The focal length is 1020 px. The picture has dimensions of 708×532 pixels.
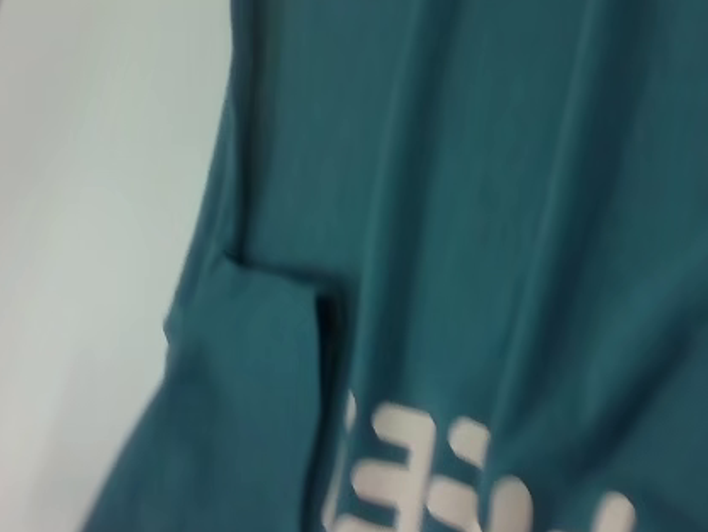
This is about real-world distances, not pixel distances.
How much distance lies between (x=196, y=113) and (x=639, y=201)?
0.945 feet

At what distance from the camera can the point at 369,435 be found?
0.37 meters

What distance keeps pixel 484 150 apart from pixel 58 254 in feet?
1.09

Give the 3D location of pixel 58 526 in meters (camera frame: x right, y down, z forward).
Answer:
(-0.147, 0.130, 0.532)

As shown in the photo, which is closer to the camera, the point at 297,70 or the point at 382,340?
the point at 382,340

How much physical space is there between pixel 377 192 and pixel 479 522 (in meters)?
0.14

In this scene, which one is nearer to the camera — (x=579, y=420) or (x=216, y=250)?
(x=579, y=420)

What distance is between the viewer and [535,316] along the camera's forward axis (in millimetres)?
317

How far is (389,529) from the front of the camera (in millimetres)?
355

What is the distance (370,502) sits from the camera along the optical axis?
36.3 centimetres

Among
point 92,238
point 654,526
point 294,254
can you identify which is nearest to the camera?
point 654,526

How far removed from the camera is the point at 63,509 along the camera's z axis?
1.744 ft

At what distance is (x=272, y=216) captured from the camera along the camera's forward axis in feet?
1.48

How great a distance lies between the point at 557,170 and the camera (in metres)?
0.32

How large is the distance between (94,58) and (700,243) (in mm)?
458

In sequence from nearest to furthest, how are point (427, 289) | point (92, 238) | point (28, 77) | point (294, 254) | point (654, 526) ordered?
point (654, 526) → point (427, 289) → point (294, 254) → point (92, 238) → point (28, 77)

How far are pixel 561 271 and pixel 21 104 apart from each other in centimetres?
50.8

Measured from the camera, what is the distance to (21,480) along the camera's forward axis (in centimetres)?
57.5

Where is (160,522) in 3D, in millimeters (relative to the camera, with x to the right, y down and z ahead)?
(-81, 108, 446)

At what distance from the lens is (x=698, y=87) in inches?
11.93

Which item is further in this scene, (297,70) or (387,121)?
(297,70)

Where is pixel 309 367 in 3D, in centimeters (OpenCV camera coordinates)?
(-1.7, 3.9, 39.8)
